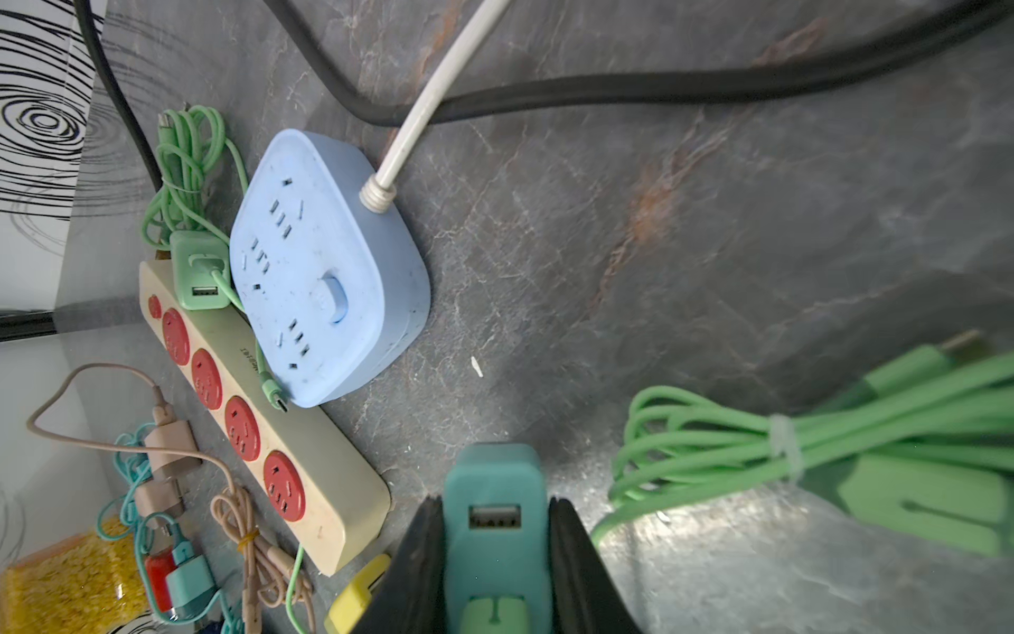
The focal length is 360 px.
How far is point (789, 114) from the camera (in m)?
0.087
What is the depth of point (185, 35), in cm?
23.4
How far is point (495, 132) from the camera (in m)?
0.128
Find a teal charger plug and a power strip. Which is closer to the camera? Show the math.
Teal charger plug: pixel (498, 584), depth ≈ 7.5 cm
Power strip: pixel (322, 485), depth ≈ 17.8 cm
Compare the depths: 7.5 < 17.8
Closer to the camera: teal charger plug
